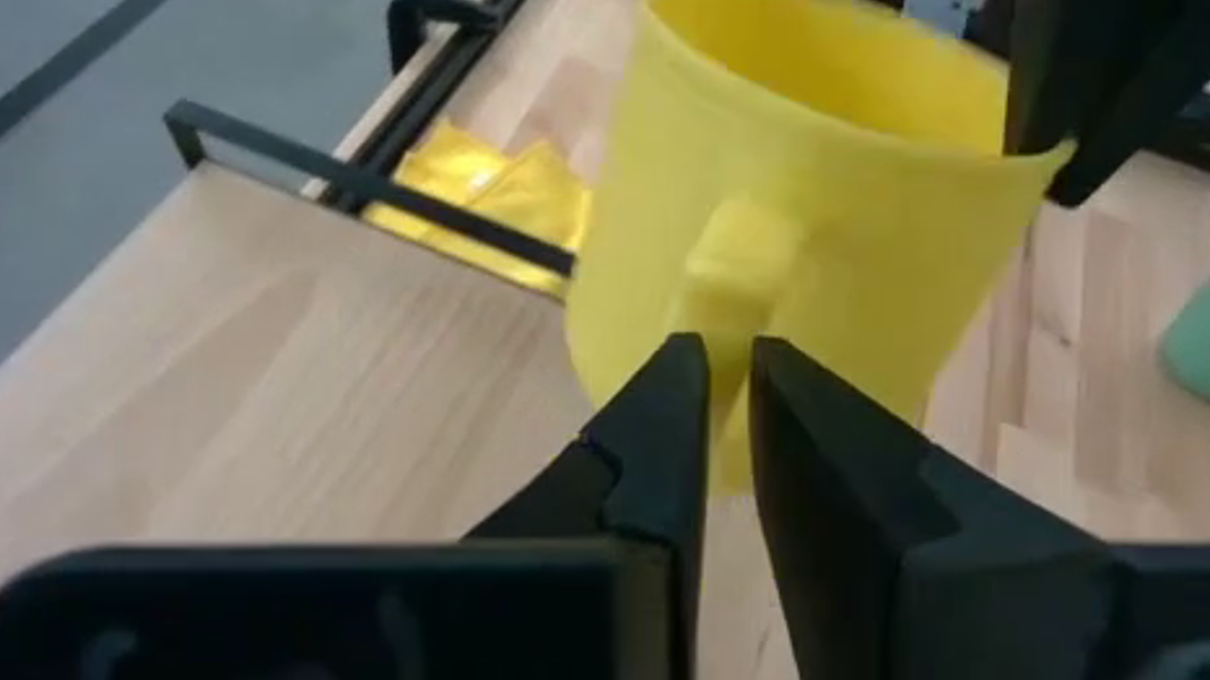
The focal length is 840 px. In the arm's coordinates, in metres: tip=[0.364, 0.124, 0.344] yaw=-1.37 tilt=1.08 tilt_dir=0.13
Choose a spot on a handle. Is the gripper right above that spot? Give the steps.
Handle: at (738, 258)
Spot straight below the gripper: below the picture
Offset right in the picture ≈ 0.002 m
Offset up in the picture ≈ 0.016 m
Picture right, in the arm's axes = (cos(yaw), sin(yaw)) = (cos(-1.37), sin(-1.37)) = (0.199, -0.980)
Picture up, in the arm's axes = (-sin(yaw), cos(yaw)) = (0.980, 0.199)
Move = offset right × picture right + offset up × picture up = 0.002 × (0.199, -0.980) + 0.016 × (0.980, 0.199) = (0.016, 0.001) m
Target = tip + move = (0.364, 0.124) + (0.016, 0.001) = (0.380, 0.125) m
Length of the move = √(0.016² + 0.001²) = 0.016 m
Lined up (within 0.02 m)? 0.016 < 0.02, so yes
